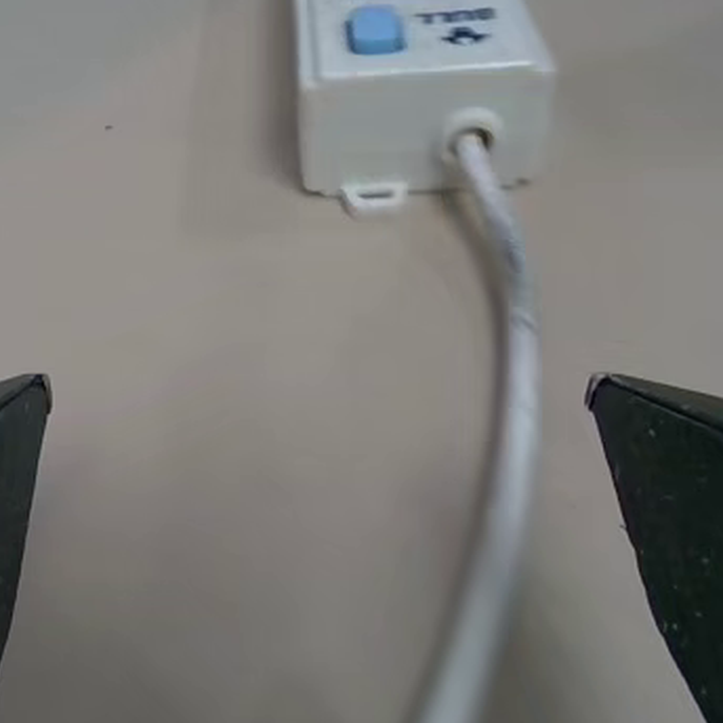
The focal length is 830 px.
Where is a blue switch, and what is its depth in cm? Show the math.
Location: (370, 36)
Endpoints: (345, 31), (402, 31)
Size in pixels = 402 − 345 = 57 px
Real size ≈ 1.2 cm
Depth = focal length × real size / size in pixels = 830 × 1.2 / 57 = 17.5 cm
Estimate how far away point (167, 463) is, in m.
0.15
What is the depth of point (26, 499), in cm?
9.6
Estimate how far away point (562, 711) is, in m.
0.11
